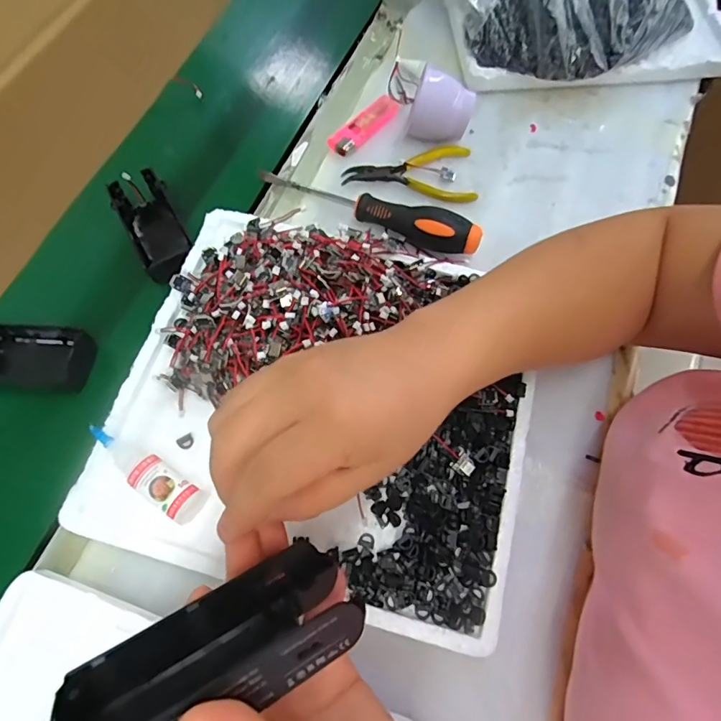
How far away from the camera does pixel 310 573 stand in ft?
0.676

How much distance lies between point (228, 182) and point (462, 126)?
741 millimetres

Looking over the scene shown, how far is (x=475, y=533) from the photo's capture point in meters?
0.293

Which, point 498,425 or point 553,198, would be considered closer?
point 498,425

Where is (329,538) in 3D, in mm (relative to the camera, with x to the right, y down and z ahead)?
(-19, 112, 291)

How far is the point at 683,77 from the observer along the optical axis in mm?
466

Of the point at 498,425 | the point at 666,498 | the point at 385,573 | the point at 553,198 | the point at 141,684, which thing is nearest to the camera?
the point at 141,684

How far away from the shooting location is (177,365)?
32.1 cm

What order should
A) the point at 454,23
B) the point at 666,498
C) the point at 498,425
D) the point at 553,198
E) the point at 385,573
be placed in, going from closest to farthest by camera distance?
the point at 666,498, the point at 385,573, the point at 498,425, the point at 553,198, the point at 454,23

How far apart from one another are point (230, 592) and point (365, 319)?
0.604 ft

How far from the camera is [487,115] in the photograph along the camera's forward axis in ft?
1.461

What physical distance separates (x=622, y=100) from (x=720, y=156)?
2.393 feet

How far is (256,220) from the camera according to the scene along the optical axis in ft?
1.193

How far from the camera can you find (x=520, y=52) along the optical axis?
0.426 m

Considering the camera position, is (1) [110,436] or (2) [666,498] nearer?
(2) [666,498]

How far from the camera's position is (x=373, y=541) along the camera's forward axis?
11.52 inches

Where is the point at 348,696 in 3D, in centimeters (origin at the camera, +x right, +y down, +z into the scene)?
(-0.6, 15.6, 21.5)

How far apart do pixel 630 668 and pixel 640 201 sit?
0.376 meters

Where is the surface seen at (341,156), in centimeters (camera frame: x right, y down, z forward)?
(-1.7, -18.4, 41.8)

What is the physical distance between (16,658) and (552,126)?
0.572 metres

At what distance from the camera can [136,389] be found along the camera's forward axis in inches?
12.64

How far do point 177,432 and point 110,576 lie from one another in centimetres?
9.7

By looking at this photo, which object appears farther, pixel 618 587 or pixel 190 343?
pixel 190 343
